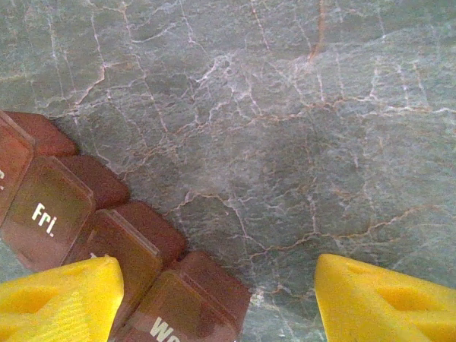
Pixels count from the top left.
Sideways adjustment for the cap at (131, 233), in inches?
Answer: Left: 1 in
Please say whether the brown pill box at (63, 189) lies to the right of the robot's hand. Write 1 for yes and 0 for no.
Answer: 0
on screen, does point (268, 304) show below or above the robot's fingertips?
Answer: Below
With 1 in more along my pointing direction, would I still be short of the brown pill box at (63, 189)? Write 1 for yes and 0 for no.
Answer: 0
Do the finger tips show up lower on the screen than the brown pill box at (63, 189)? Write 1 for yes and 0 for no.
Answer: 1
